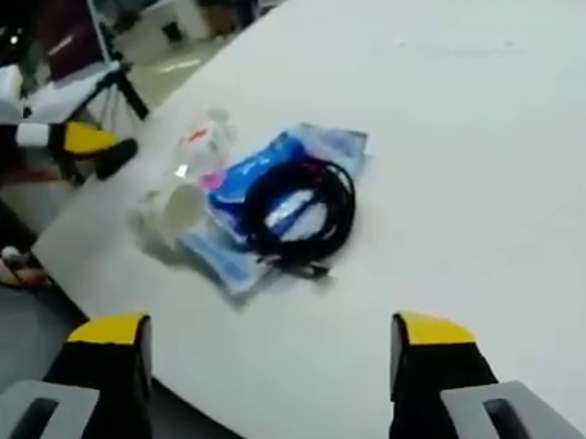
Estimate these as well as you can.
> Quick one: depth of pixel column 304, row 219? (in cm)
31.3
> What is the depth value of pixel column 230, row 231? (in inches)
12.1
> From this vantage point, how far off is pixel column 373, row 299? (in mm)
246
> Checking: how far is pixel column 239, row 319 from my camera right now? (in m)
0.271
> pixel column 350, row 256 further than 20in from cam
no
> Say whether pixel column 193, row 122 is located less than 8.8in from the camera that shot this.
no
